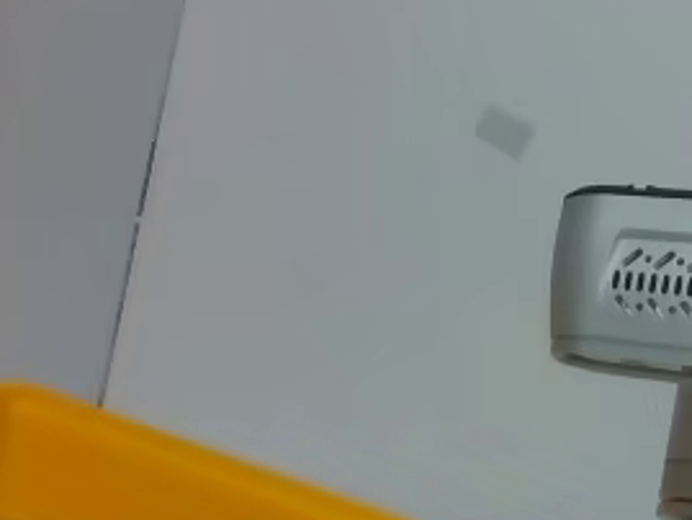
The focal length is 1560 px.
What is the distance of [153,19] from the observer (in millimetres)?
873

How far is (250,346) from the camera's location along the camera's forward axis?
0.903 meters

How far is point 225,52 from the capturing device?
2.950 feet

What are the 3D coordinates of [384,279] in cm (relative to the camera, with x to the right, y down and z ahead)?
(2.2, 1.1, 88.5)

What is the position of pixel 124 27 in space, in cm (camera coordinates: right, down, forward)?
(-11.5, -12.1, 84.5)

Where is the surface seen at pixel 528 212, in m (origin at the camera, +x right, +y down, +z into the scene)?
(0.101, -0.026, 0.867)

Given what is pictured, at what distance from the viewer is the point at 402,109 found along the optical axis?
2.887 ft

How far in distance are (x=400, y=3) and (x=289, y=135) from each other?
95mm

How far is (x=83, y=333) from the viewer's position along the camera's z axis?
880 millimetres

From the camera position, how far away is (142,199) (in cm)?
91.0

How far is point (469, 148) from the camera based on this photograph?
2.863ft

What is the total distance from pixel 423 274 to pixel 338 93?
11.1 centimetres

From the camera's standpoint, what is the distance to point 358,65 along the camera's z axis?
88.4 centimetres

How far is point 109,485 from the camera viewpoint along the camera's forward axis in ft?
1.894
